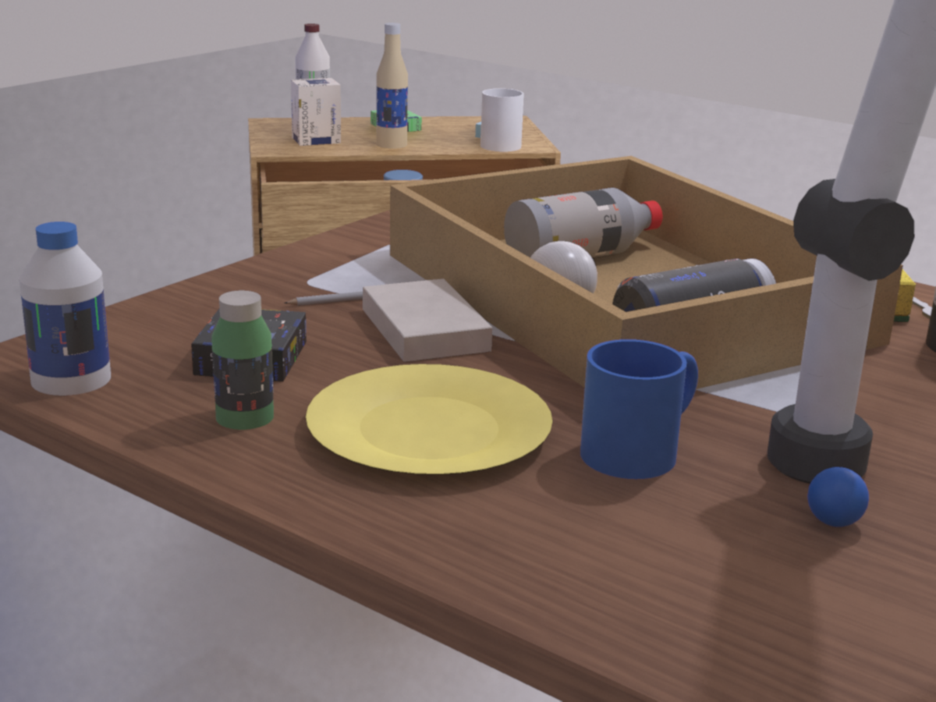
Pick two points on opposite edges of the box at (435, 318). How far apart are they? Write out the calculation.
Real size ≈ 9.2 cm
Endpoints: (375, 325), (479, 314)
Size in pixels = √((479 - 375)² + (325 - 314)²) = 105 px
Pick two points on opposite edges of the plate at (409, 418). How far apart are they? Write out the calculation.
Real size ≈ 18.1 cm
Endpoints: (306, 418), (551, 418)
Size in pixels = 551 - 306 = 245 px
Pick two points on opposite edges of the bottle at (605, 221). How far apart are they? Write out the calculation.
Real size ≈ 17.2 cm
Endpoints: (504, 235), (661, 214)
Size in pixels = √((661 - 504)² + (235 - 214)²) = 158 px
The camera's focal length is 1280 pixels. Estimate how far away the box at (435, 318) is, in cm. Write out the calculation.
Depth = focal length · real size / size in pixels = 1280 · 9.2 / 105 = 112.2 cm
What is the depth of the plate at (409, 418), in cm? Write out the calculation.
Depth = focal length · real size / size in pixels = 1280 · 18.1 / 245 = 94.6 cm
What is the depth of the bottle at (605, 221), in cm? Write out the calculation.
Depth = focal length · real size / size in pixels = 1280 · 17.2 / 158 = 139.3 cm
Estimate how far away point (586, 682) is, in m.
0.706
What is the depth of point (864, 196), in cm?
83.6
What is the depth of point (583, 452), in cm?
92.5
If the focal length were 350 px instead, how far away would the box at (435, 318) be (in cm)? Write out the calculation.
Depth = focal length · real size / size in pixels = 350 · 9.2 / 105 = 30.7 cm
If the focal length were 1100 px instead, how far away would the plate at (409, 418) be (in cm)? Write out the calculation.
Depth = focal length · real size / size in pixels = 1100 · 18.1 / 245 = 81.3 cm
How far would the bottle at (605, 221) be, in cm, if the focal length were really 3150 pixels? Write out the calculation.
Depth = focal length · real size / size in pixels = 3150 · 17.2 / 158 = 342.9 cm
